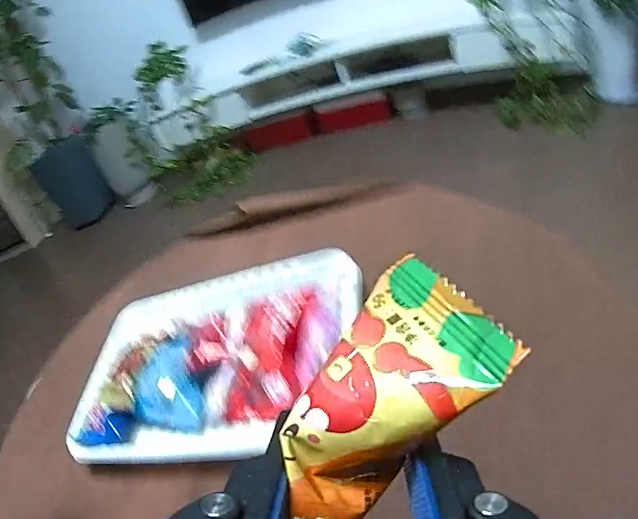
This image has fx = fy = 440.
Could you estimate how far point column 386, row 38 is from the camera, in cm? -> About 197.8 centimeters.
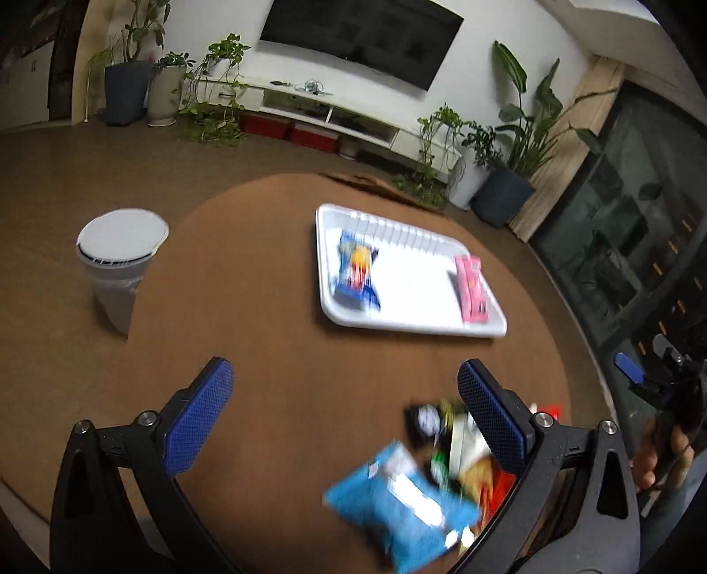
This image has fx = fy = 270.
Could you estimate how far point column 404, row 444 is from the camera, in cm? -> About 27.1 centimeters.
